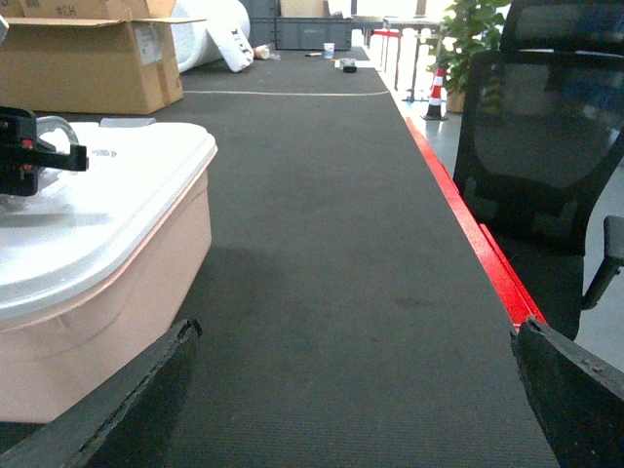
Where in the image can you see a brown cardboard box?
[89,58]

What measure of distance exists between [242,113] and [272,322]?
93.2cm

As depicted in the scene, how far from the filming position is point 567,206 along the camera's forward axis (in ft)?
3.979

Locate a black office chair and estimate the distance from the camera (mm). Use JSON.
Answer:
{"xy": [546, 166], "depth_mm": 1216}

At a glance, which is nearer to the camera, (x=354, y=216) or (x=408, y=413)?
(x=408, y=413)

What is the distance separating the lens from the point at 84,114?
1.151m

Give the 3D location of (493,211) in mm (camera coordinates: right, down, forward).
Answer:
(613, -110, 1356)

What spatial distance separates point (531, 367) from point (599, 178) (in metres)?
1.325

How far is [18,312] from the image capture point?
0.206 metres

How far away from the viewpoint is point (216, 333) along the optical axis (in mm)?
395

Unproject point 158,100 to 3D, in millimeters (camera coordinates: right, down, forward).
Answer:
(-498, -443, 1214)

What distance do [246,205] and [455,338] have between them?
401mm

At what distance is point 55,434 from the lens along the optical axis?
6.6 centimetres

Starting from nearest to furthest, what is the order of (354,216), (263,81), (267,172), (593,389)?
1. (593,389)
2. (354,216)
3. (267,172)
4. (263,81)

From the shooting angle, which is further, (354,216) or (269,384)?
(354,216)

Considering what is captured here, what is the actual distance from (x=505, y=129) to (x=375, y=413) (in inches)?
47.31

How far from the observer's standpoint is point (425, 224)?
1.983 ft

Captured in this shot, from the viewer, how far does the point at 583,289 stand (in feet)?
3.763

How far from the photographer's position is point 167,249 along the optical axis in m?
0.355
